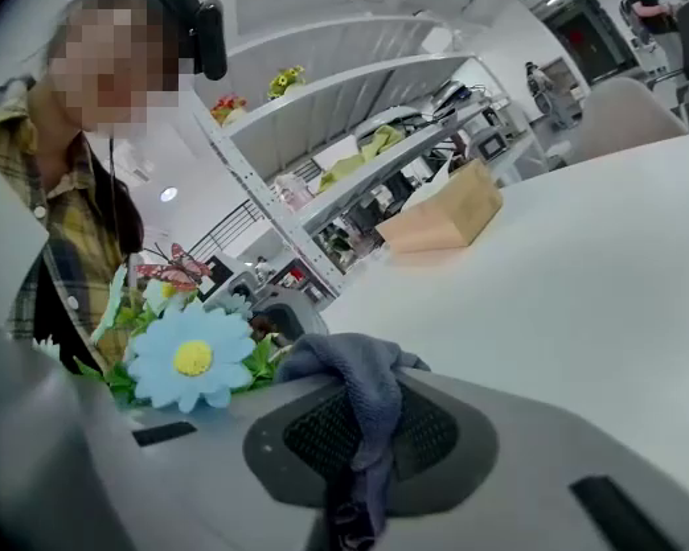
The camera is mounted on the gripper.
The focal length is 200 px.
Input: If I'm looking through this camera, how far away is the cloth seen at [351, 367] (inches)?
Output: It's 3.4 in away.
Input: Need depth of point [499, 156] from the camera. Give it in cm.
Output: Close to 111.5 cm.
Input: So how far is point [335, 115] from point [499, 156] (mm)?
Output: ~1258 mm
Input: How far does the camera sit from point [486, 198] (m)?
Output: Approximately 0.233 m.
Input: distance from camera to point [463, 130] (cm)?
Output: Depth: 150.4 cm.
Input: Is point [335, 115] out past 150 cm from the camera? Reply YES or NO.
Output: NO.
